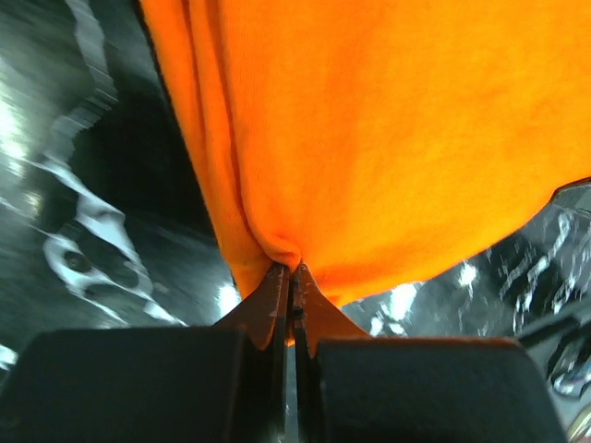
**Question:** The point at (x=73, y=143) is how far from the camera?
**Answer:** Around 0.104m

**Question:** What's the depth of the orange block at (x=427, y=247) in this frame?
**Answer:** I can't spot any orange block.

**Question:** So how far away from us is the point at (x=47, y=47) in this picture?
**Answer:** Around 0.092m

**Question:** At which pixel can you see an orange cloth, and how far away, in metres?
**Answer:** (x=388, y=138), 0.150m

